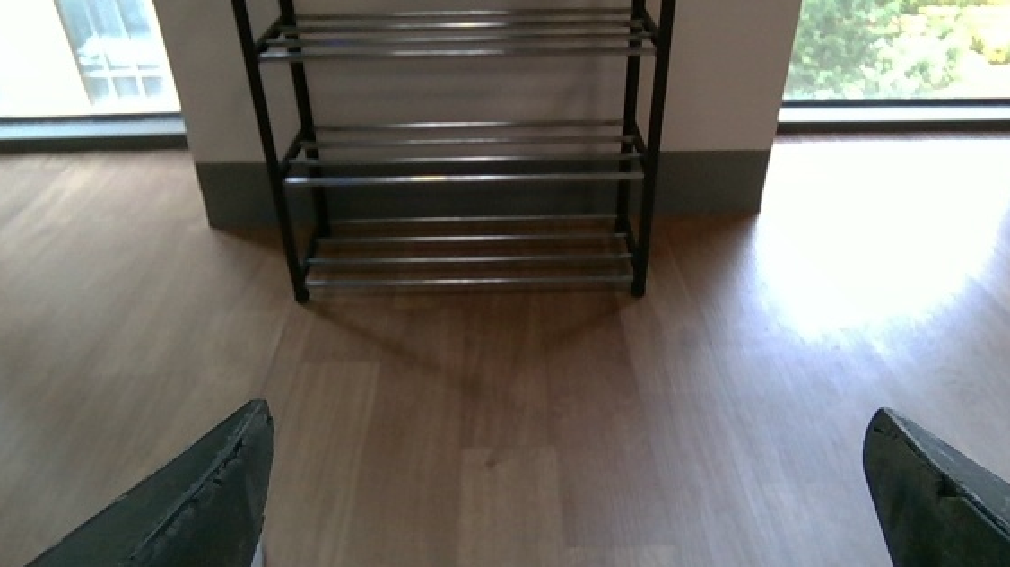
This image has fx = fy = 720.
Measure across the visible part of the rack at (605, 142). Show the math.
True size ≈ 48.4 cm
Edge pixels: (246, 64), (668, 64)
Size in pixels = 668 − 246 = 422 px
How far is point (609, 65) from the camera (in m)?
1.002
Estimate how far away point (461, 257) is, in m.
1.060
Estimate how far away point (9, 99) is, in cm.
138.4
